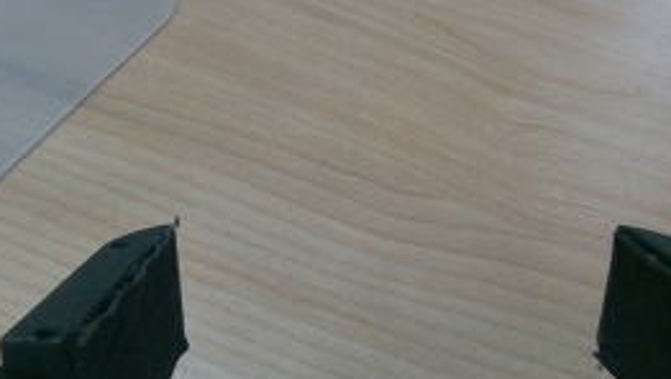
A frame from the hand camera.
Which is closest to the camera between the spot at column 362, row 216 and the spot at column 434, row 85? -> The spot at column 362, row 216.
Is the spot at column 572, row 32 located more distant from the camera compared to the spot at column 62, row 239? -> Yes.
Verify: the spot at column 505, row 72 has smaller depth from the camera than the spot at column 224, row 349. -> No.
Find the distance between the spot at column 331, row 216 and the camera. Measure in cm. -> About 16.8 centimeters from the camera.
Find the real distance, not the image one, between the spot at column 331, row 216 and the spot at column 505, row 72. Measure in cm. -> My estimate is 10.3 centimeters.
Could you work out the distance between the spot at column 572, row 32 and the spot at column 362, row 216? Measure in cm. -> About 14.4 centimeters.
